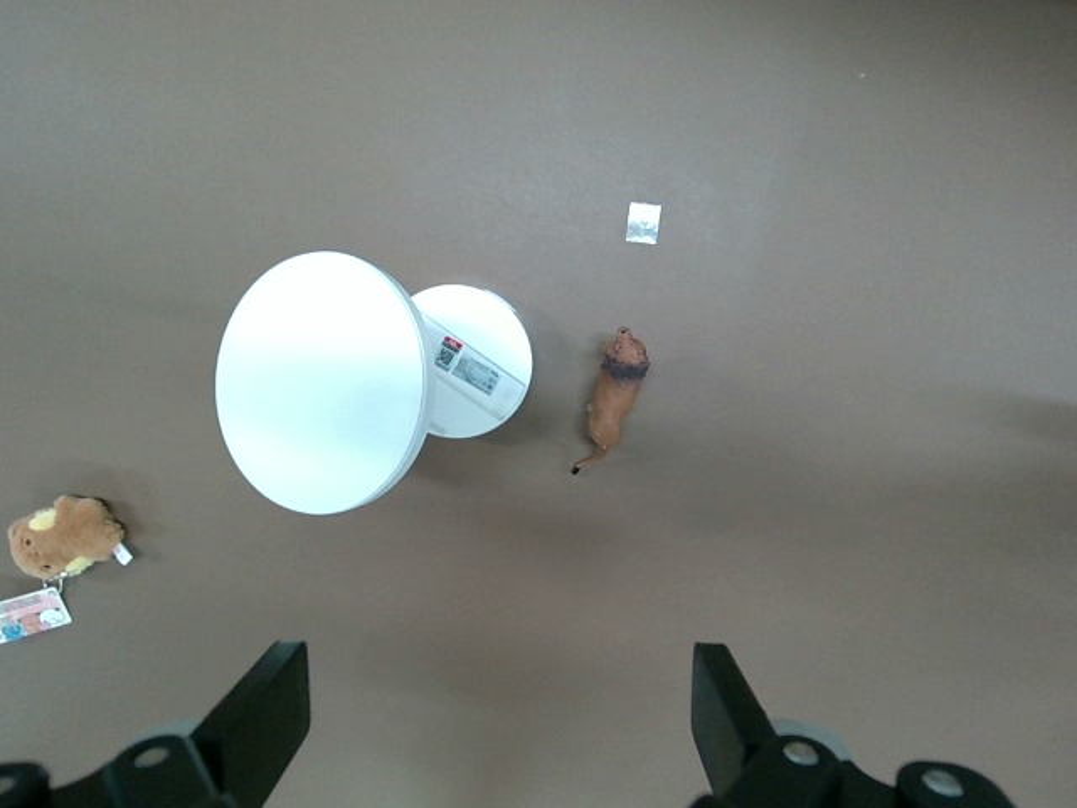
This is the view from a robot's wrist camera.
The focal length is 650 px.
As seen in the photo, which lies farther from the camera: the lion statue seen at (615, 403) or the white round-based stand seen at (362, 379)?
The lion statue.

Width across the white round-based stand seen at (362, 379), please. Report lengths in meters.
0.102m.

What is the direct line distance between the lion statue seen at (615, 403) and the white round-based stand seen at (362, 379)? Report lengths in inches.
9.4in.

